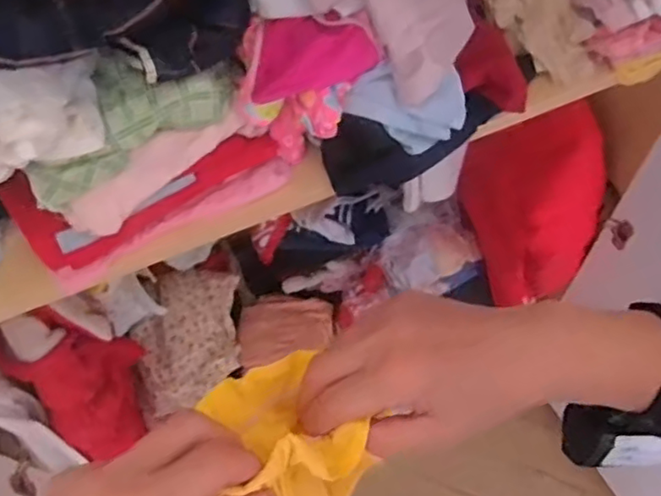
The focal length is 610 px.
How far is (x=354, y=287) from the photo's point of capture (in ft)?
4.096

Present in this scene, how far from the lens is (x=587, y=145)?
85.9 centimetres

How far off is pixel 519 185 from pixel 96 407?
725 mm

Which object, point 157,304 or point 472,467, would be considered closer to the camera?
point 157,304

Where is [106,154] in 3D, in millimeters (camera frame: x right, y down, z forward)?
(-190, -79, 520)

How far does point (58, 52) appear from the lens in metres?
0.480

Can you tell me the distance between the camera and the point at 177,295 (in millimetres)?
1178

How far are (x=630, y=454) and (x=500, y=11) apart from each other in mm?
446

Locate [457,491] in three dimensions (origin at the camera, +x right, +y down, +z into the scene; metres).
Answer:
(0.294, 0.562, 1.416)

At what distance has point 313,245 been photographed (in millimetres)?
1249

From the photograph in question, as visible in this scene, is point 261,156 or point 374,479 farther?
point 374,479

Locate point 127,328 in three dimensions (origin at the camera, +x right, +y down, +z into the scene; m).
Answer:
(-0.370, 0.147, 1.115)

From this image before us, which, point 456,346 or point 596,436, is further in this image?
point 596,436

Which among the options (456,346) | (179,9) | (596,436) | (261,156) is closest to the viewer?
(456,346)

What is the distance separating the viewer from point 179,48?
0.494m

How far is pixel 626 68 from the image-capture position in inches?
24.04

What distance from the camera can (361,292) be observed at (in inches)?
48.41

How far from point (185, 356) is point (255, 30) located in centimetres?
77.2

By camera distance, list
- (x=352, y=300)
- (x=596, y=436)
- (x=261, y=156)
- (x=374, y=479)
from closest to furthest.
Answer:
1. (x=596, y=436)
2. (x=261, y=156)
3. (x=352, y=300)
4. (x=374, y=479)

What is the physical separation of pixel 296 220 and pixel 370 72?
0.701 metres

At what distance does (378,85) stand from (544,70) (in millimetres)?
186

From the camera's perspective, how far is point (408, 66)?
0.514 m

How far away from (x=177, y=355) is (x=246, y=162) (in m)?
0.679
